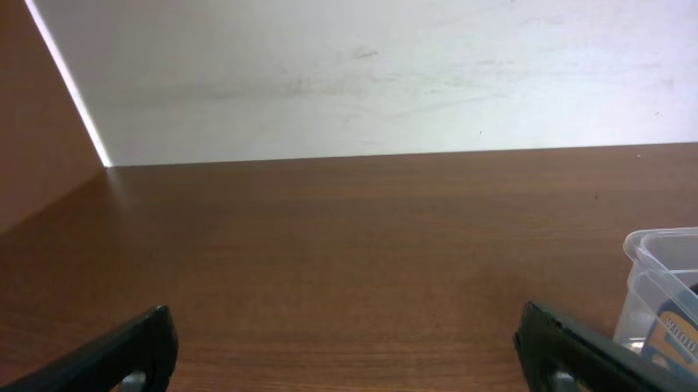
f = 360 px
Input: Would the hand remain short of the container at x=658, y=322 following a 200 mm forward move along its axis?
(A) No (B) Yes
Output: (A)
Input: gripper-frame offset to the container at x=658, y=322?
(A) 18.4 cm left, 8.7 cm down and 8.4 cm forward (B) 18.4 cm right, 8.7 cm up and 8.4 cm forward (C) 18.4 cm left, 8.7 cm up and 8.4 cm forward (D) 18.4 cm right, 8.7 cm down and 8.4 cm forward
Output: (D)
